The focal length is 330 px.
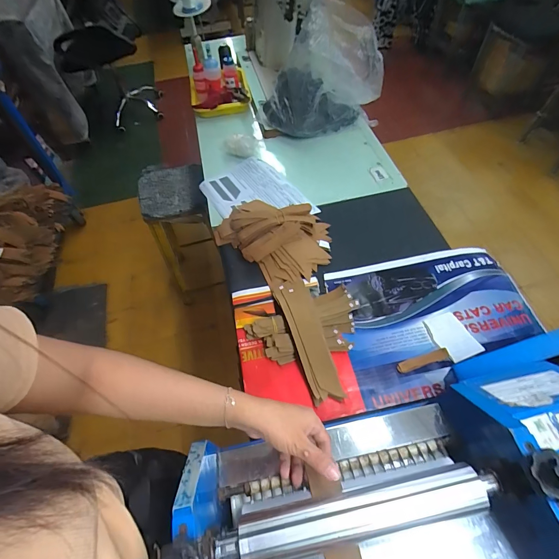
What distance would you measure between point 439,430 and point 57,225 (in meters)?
1.81

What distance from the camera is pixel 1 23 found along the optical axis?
1.65 metres

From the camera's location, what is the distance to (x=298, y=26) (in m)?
0.99

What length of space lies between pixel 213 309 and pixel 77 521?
4.254 feet

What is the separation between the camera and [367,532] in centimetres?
34.6

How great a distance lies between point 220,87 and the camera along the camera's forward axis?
1.16 metres

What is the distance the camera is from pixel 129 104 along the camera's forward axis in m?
2.35

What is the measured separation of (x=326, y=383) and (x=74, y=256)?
170.2 cm

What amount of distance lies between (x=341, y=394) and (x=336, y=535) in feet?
0.81

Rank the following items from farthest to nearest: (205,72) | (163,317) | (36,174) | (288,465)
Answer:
(36,174) > (163,317) > (205,72) > (288,465)

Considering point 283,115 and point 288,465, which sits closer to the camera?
point 288,465

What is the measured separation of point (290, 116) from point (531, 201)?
4.965 ft

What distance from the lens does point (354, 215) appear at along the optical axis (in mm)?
878

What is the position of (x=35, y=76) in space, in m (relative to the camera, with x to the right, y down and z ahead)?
(-1.299, -1.083, 1.778)

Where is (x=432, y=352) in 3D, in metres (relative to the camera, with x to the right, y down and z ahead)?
(0.283, 0.135, 0.617)

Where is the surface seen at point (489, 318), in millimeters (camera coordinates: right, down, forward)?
(410, 75, 653)

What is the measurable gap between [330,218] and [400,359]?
16.19 inches

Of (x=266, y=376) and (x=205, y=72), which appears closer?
(x=266, y=376)

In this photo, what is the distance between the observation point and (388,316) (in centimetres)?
66.8

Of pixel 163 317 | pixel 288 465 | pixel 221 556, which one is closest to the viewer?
pixel 221 556

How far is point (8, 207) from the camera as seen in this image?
149.3cm

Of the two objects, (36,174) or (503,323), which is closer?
(503,323)

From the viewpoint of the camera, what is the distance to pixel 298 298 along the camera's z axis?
2.251 feet
